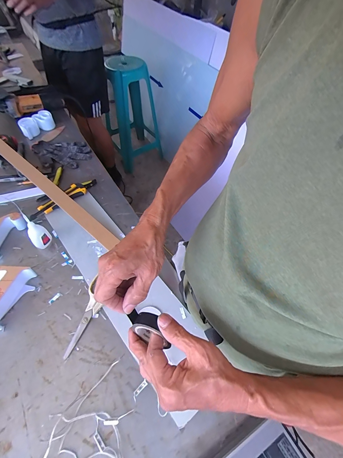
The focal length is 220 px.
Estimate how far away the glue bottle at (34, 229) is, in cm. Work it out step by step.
Opposite edges: (11, 201), (51, 241)
True size ≈ 13.2 cm
Size in pixels = √((51 - 11)² + (241 - 201)²) = 57 px
Distance = focal length · true size / size in pixels = 220 · 13.2 / 57 = 50.9 cm
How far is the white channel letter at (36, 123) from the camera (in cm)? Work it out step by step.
Opposite edges: (21, 131), (52, 116)
True size ≈ 13.0 cm
Size in pixels = √((52 - 21)² + (131 - 116)²) = 34 px
Distance = focal length · true size / size in pixels = 220 · 13.0 / 34 = 84.1 cm
